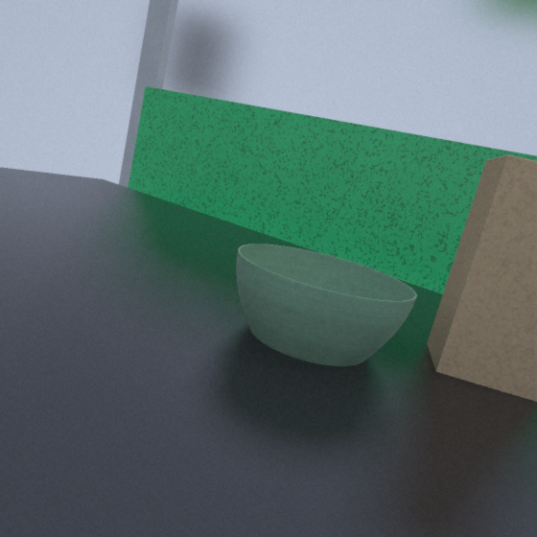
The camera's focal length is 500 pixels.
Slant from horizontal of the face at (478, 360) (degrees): 90°
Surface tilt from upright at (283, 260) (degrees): 11°
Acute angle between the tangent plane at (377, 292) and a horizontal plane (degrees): 76°
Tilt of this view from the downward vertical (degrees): 78°
